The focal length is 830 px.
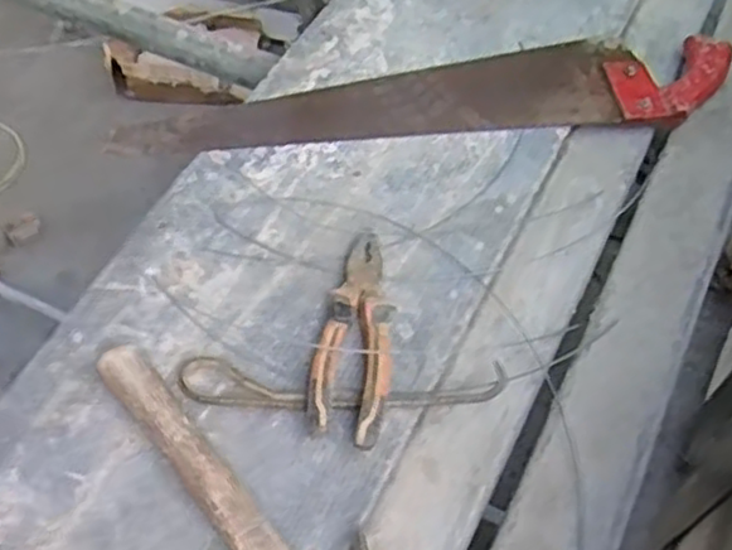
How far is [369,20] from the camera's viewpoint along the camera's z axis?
87.2 cm

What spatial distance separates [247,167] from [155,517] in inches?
12.75

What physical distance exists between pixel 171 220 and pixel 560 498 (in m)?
0.400

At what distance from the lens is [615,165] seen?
78.7 centimetres

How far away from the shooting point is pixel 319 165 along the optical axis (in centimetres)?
76.3

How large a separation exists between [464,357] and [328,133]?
10.14 inches

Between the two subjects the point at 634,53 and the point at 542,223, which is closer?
the point at 542,223

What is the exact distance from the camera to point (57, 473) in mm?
609

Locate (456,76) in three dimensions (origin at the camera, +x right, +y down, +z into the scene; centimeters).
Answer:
(9.0, -19.8, 82.9)

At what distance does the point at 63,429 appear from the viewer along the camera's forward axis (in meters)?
0.627

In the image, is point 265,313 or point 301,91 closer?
point 265,313

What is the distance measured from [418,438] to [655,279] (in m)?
0.258

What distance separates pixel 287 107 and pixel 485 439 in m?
0.368

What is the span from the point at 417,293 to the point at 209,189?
215 millimetres

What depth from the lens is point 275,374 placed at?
0.648 metres

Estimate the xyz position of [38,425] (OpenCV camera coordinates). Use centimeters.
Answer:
(-25.1, 11.5, 62.7)

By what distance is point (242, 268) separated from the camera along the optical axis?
0.705 metres

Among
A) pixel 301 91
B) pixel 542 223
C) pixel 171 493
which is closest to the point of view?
pixel 171 493

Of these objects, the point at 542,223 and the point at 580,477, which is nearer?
the point at 580,477

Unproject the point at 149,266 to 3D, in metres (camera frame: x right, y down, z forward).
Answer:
(-0.185, -0.007, 0.702)

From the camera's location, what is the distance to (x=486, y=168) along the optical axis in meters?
0.761

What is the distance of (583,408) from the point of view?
2.146 feet

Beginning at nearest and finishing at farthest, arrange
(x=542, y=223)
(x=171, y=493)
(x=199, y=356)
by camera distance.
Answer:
1. (x=171, y=493)
2. (x=199, y=356)
3. (x=542, y=223)
